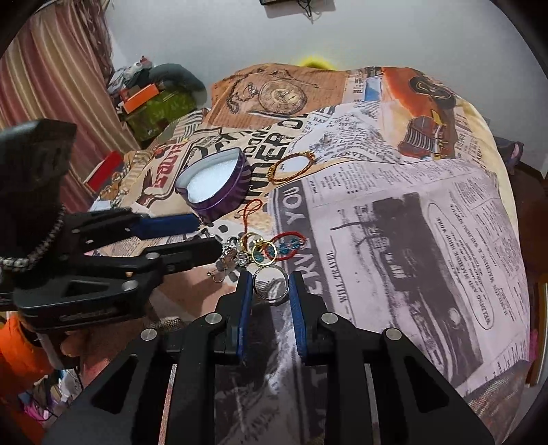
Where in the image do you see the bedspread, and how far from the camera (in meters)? x=410, y=222, 0.159 meters
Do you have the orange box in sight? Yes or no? yes
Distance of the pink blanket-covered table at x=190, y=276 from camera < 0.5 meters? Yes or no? not in this picture
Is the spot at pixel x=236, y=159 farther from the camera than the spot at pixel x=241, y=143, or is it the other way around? spot at pixel x=241, y=143
